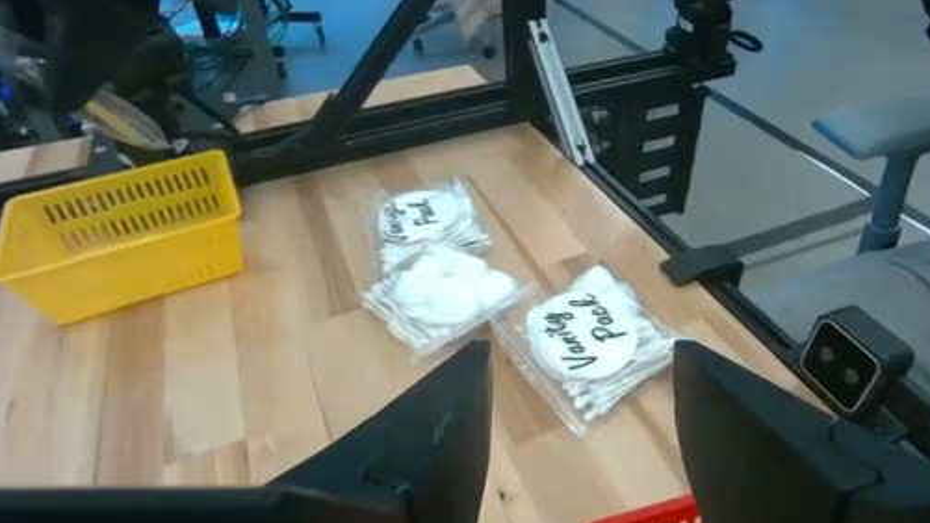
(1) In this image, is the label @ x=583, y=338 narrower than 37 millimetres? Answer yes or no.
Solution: No.
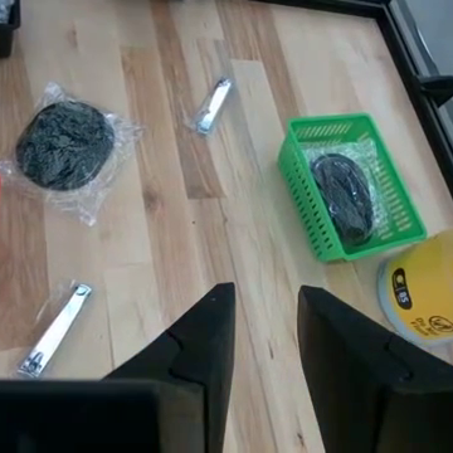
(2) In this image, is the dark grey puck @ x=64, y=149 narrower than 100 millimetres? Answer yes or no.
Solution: Yes.
